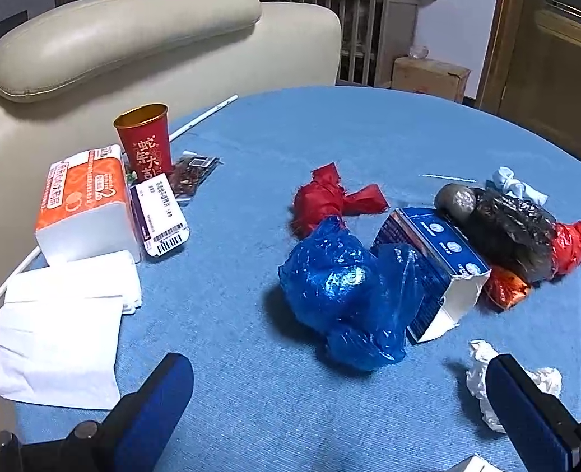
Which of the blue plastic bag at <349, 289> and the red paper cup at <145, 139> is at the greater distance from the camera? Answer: Looks like the red paper cup.
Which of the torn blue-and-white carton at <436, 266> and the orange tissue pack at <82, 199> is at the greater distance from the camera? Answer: Looks like the orange tissue pack.
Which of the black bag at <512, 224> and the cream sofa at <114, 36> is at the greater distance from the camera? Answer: Looks like the cream sofa.
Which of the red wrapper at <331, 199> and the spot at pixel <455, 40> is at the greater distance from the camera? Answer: Looks like the spot at pixel <455, 40>.
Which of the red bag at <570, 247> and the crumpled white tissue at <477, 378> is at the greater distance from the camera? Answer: Looks like the red bag.
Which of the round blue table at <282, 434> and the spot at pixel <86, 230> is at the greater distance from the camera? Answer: Looks like the spot at pixel <86, 230>.
